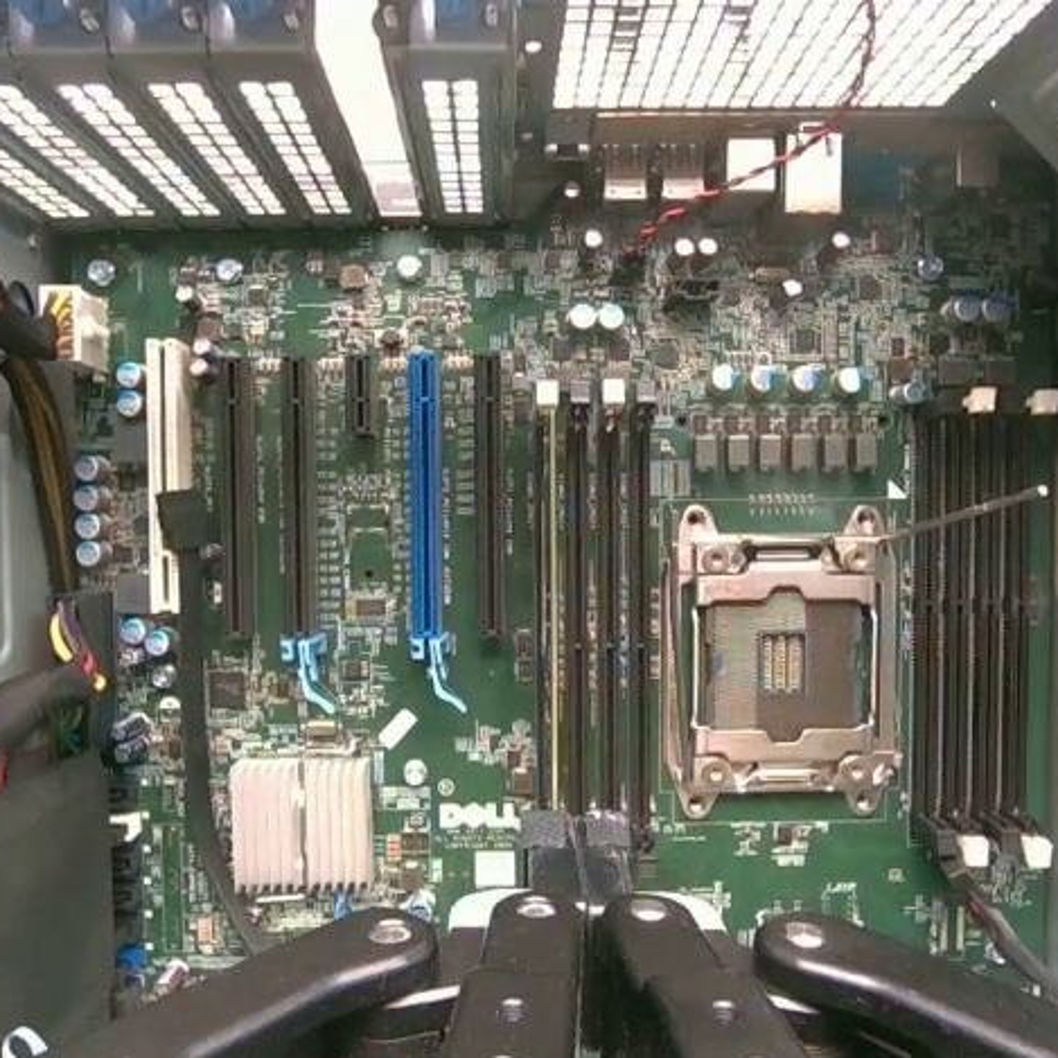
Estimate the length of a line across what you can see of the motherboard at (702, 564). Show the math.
Real size ≈ 32.0 cm
Opposite edges: (85, 566), (1050, 563)
Apparent size = √((1050 − 85)² + (566 − 563)²) = 965 px
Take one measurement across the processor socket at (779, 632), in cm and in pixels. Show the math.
Real size ≈ 8.4 cm
Opposite edges: (778, 534), (781, 791)
Apparent size = √((781 − 778)² + (791 − 534)²) = 257 px
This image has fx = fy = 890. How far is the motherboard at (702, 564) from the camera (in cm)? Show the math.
Depth = focal length × real size / apparent size = 890 × 32.0 / 965 = 29.5 cm
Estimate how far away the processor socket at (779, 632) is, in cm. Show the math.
Depth = focal length × real size / apparent size = 890 × 8.4 / 257 = 29.1 cm
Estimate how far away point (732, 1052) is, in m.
0.076
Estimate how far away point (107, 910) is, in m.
0.266
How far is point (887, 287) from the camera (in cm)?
29.0
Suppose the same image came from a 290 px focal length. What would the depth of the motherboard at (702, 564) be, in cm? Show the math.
Depth = focal length × real size / apparent size = 290 × 32.0 / 965 = 9.6 cm
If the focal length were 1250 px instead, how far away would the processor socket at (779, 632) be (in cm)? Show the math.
Depth = focal length × real size / apparent size = 1250 × 8.4 / 257 = 40.9 cm
